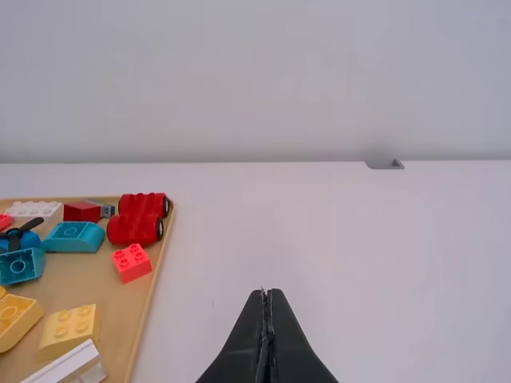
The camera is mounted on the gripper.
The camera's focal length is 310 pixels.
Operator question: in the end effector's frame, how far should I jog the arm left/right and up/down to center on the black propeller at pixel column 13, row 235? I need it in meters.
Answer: It's 0.28 meters left and 0.12 meters down.
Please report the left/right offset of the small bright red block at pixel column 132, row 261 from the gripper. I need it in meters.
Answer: Probably 0.14 meters left.
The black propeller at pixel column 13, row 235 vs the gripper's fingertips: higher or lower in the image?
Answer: The black propeller at pixel column 13, row 235 is higher in the image.
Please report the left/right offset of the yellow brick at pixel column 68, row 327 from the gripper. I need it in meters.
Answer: Probably 0.17 meters left.
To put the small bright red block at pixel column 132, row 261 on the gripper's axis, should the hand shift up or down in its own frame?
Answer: Move the gripper down.
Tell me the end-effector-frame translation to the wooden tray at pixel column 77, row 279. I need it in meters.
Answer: It's 0.20 meters left, 0.16 meters down and 0.19 meters forward in the gripper's frame.
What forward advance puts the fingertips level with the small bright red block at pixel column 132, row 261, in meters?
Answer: Approximately 0.20 meters.
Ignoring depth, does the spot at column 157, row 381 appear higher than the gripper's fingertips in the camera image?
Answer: No.
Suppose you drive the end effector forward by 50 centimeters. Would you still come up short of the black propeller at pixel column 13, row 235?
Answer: no
